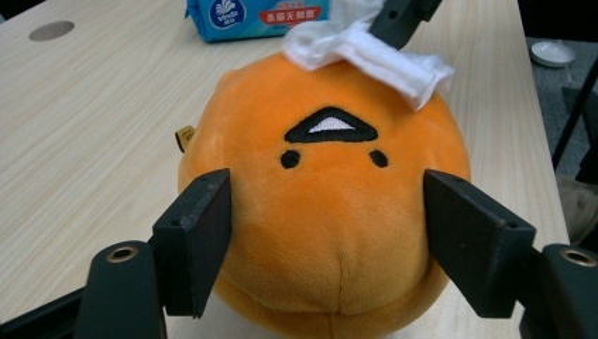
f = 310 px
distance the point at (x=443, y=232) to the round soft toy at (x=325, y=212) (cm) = 3.2
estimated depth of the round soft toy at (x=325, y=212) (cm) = 8.0
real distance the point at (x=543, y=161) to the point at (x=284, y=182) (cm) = 21.0
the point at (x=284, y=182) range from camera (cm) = 8.4
